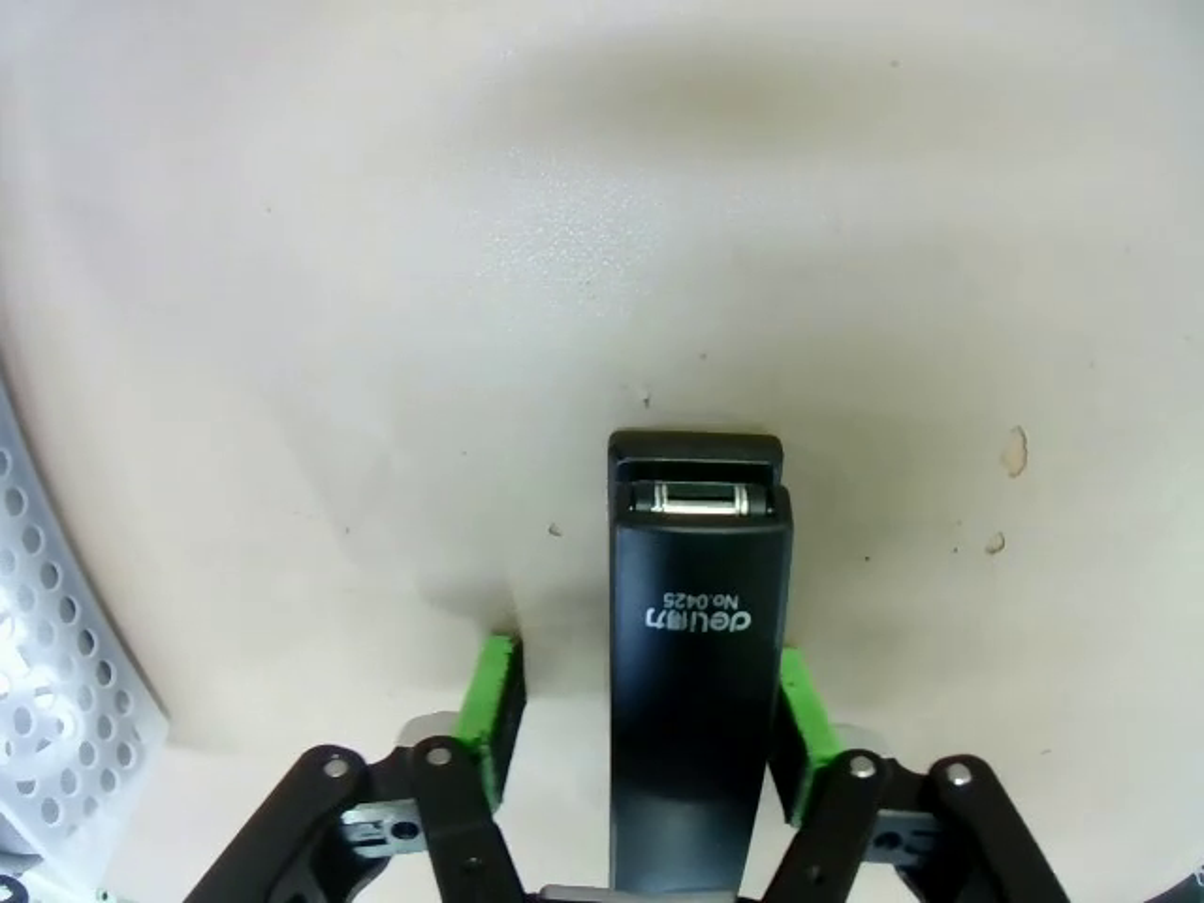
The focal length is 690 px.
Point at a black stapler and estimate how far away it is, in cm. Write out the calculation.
Position in the image: (693, 659)
Opposite edges: (611, 662), (782, 661)
Size in the image = sqrt((782 - 611)**2 + (662 - 661)**2) = 171 px
Real size ~ 2.8 cm
Depth = focal length * real size / size in the image = 690 * 2.8 / 171 = 11.3 cm
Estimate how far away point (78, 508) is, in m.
0.144
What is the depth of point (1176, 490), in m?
0.100
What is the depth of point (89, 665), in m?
0.144
